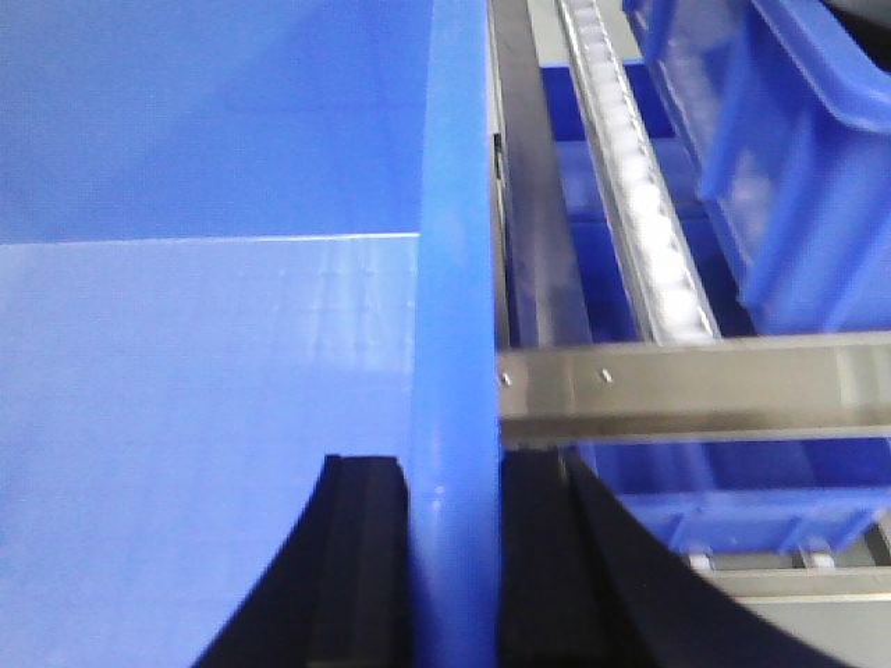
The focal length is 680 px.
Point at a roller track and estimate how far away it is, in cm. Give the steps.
Pixel: (641, 194)
Opposite edges: (598, 184), (657, 162)
Span in pixels = sqrt((657 - 598)^2 + (184 - 162)^2) = 63 px
Real span: about 4.6 cm
Distance from the camera = focal length * real span / span in pixels = 680 * 4.6 / 63 = 49.7 cm
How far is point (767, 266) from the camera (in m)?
0.39
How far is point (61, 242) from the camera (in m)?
0.36
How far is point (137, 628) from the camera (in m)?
0.25
